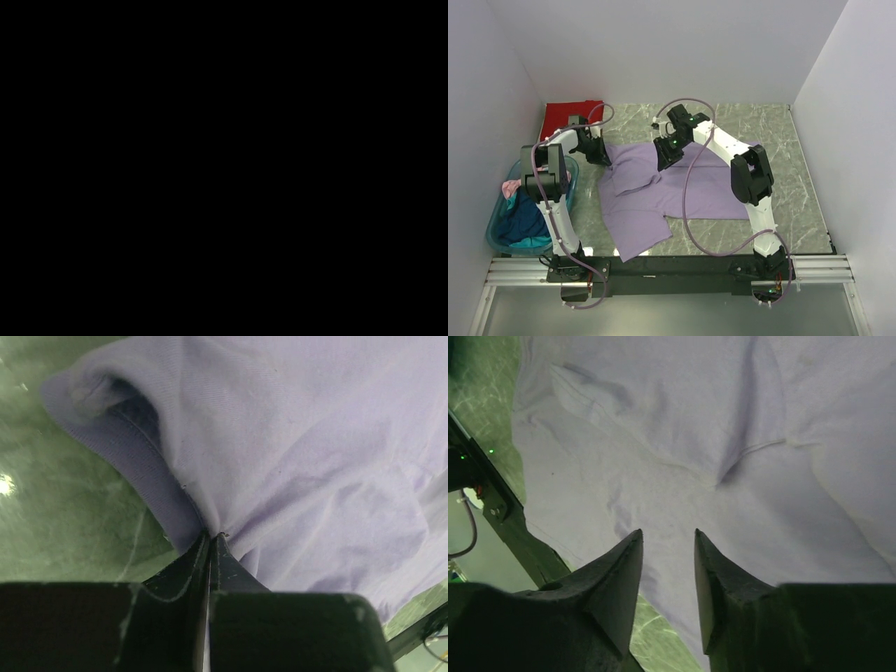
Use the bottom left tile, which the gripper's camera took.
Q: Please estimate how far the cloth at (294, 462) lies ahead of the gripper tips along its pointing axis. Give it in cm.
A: roughly 3.9 centimetres
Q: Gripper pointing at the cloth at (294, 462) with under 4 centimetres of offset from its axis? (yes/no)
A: no
